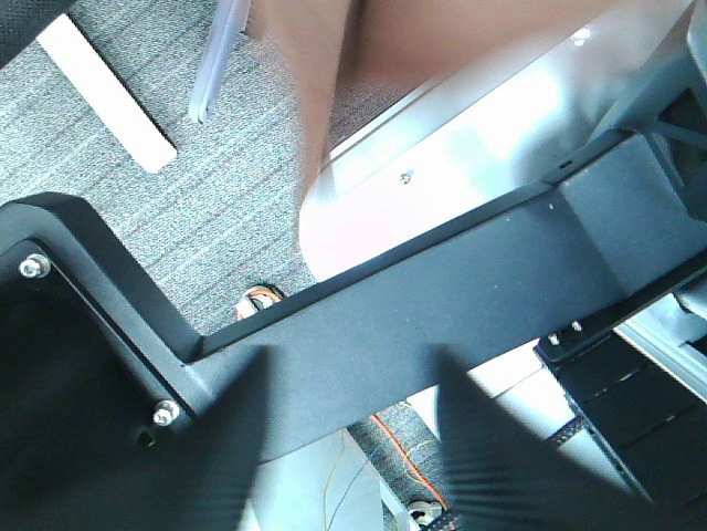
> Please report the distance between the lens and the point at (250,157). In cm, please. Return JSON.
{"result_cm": 99.7}
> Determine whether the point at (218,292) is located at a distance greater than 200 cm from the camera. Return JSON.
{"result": false}
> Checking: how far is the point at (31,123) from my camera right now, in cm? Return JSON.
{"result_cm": 98.6}
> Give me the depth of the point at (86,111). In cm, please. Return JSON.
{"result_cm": 97.6}
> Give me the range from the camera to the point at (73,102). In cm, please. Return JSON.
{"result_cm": 97.2}
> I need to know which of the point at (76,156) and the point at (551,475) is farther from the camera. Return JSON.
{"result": "point at (76,156)"}
